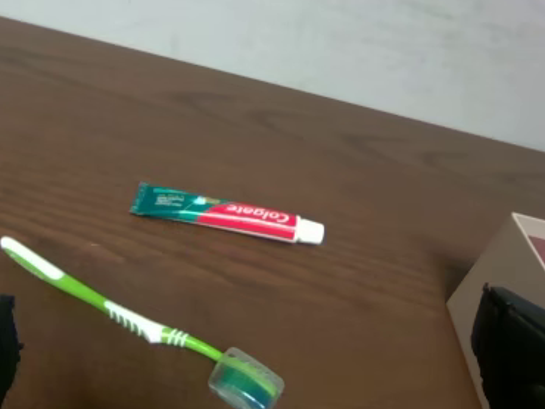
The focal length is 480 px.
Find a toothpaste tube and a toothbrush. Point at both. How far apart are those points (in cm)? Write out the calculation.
Toothpaste tube: pixel (165, 203), depth ≈ 36.2 cm
Toothbrush: pixel (248, 383), depth ≈ 25.2 cm
Offset in the image plane ≈ 10.2 cm
Depth offset = 36.2 − 25.2 = 11.0 cm
Total distance = √(offset in the image plane² + depth offset²) = √(10.2² + 11.0²) = 15.0 cm
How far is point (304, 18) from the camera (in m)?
0.579
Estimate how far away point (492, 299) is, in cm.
8.9
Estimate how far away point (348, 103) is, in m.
0.632
